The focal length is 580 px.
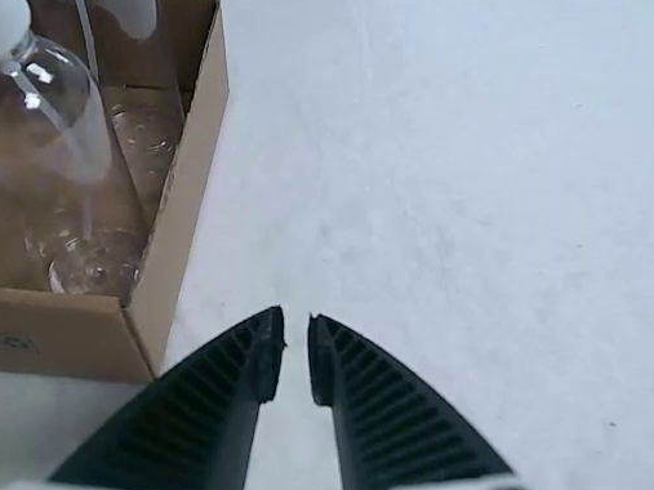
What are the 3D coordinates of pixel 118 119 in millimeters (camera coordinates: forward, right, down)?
(261, -94, -57)

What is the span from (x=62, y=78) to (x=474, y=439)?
133 millimetres

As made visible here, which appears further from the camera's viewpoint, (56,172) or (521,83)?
(521,83)

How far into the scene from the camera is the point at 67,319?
0.538ft

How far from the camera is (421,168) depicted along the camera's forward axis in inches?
10.18

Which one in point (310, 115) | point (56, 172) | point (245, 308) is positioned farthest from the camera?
point (310, 115)

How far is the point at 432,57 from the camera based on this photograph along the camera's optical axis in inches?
11.88

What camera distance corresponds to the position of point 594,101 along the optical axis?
287mm

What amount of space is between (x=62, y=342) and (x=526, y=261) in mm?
171

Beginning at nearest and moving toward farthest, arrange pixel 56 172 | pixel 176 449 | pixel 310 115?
pixel 176 449
pixel 56 172
pixel 310 115

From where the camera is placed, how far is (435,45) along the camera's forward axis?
30.7 cm

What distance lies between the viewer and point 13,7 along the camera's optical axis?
133 millimetres

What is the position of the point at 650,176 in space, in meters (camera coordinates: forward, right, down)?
(0.260, 0.144, -0.031)

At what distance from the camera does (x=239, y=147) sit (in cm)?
26.1

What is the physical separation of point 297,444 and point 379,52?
0.668 feet

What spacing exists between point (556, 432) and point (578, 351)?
33mm

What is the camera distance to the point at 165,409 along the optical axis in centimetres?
9.8

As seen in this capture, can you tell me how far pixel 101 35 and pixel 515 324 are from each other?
0.605 feet

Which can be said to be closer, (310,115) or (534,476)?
(534,476)

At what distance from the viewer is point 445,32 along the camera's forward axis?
0.31 meters

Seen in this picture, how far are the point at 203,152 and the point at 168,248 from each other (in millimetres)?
56

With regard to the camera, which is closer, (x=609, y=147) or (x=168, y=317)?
(x=168, y=317)

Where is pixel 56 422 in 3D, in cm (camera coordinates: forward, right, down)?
(18.7, -8.7, 5.7)
